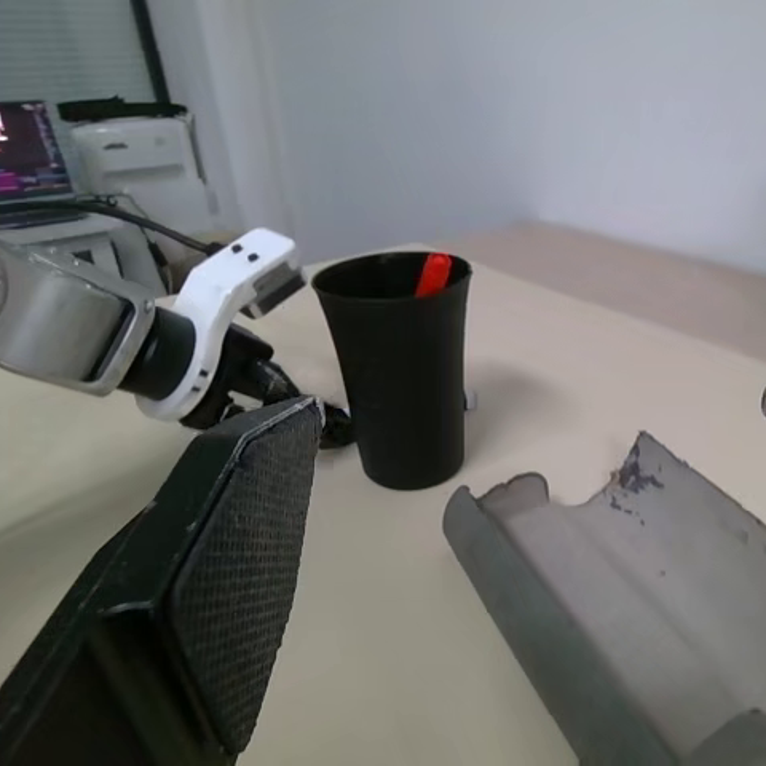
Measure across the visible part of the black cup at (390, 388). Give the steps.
True span ≈ 12.7 cm
Opposite edges: (390, 252), (390, 487)
Apparent span = 487 − 252 = 235 px
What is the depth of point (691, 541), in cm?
28.3
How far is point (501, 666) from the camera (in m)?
0.23
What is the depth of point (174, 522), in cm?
6.3
